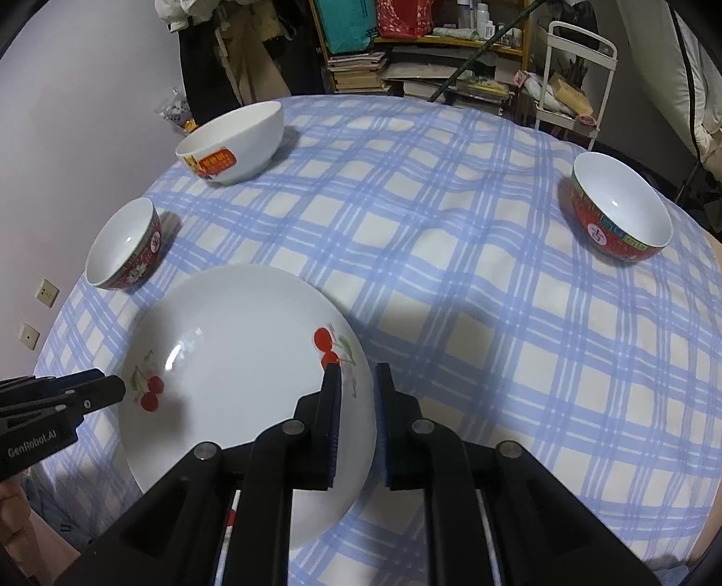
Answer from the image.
Compared with point column 450, row 228, is point column 393, row 405 farther from the camera? True or false? -> false
Tell me the distance from the viewpoint to point column 267, row 77. Tell me briefly. -> Estimated at 78.6 cm.
Which one's further back, point column 538, row 243 or point column 507, row 370? Tell me briefly. -> Point column 538, row 243 sits farther back.
Compute the norm of the vector from point column 393, row 405 to point column 507, row 370. Tell me briefly. -> Approximately 10.4 cm.
